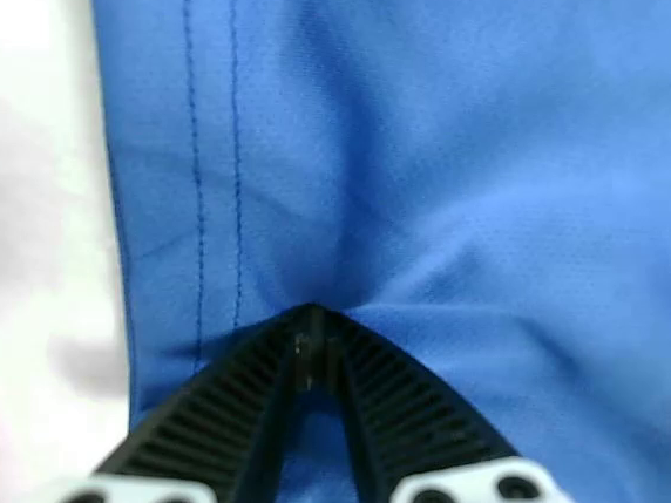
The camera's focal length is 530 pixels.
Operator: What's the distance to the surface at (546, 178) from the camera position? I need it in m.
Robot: 0.104 m
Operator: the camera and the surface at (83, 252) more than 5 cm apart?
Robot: Yep
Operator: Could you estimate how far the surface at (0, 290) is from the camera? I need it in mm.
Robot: 115 mm
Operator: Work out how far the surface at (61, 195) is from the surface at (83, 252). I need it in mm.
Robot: 13 mm
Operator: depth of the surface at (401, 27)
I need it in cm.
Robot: 9.1 cm
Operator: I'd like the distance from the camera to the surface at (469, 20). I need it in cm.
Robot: 9.2 cm
